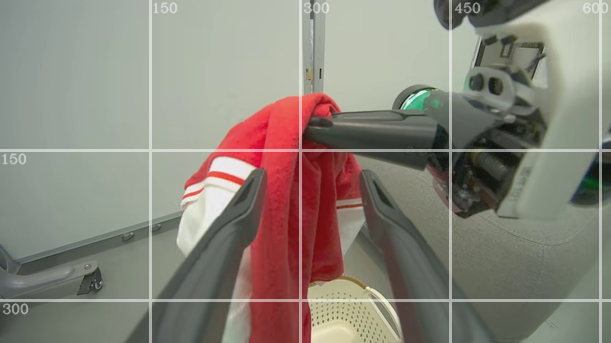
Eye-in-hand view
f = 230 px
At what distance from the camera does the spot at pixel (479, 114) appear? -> 4.1 inches
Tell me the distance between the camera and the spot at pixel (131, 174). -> 28.0 inches
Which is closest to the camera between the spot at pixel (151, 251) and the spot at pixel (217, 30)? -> the spot at pixel (217, 30)
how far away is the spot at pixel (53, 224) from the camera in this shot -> 26.1 inches
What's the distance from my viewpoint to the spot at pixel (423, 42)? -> 40.2 inches
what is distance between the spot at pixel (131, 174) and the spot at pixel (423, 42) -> 49.8 inches
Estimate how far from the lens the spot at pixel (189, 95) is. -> 27.2 inches
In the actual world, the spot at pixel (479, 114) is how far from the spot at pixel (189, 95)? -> 30.0 inches
